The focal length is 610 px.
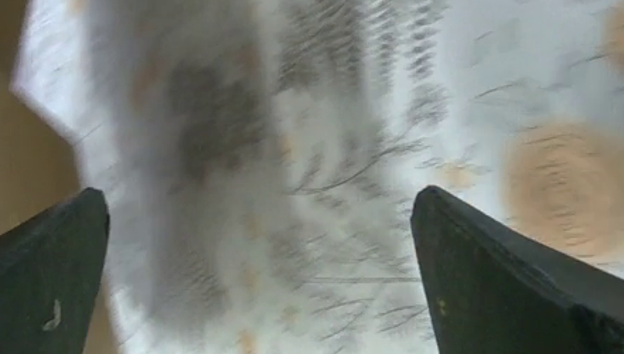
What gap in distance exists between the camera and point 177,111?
425mm

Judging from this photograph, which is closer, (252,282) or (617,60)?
(617,60)

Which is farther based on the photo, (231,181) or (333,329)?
(231,181)

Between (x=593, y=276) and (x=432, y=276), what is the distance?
4.8cm

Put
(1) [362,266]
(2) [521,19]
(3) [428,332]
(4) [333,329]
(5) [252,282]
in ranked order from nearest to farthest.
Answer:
(2) [521,19] < (3) [428,332] < (1) [362,266] < (4) [333,329] < (5) [252,282]

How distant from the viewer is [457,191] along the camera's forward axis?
23.4cm

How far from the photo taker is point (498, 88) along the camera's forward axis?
0.213 meters

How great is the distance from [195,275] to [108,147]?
7.55 inches

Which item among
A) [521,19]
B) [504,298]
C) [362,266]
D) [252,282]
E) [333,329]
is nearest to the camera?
[504,298]

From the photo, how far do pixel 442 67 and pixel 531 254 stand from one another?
14.2cm

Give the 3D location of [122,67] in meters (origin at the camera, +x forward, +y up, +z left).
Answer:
(0.505, 0.093, 0.162)

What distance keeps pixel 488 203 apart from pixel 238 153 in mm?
176

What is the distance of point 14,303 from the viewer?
0.298 feet

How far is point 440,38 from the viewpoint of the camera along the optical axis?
23.0cm

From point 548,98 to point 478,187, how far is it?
42 mm

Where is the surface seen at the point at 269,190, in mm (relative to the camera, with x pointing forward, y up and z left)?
(340, -7, 24)

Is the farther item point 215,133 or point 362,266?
point 215,133

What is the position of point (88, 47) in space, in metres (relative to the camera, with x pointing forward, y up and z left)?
(0.579, 0.127, 0.221)

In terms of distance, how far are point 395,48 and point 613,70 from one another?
0.291 ft

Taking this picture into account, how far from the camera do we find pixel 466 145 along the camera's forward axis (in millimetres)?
229

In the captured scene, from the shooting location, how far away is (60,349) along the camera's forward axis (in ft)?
0.368

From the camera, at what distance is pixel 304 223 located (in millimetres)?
317

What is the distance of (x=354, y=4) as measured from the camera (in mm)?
265
